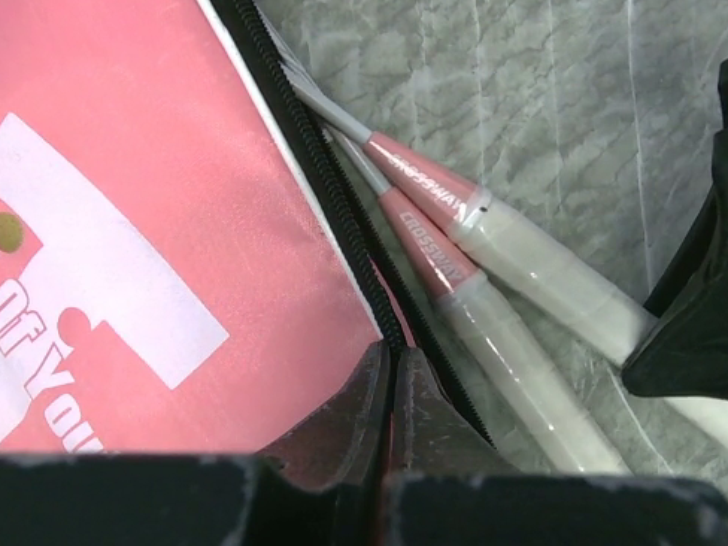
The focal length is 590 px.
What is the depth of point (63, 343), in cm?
18.5
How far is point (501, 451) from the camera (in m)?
0.25
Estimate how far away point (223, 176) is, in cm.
19.2
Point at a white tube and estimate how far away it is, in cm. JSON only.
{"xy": [479, 315], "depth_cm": 22.2}
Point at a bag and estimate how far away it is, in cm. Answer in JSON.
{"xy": [167, 257], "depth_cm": 18.9}
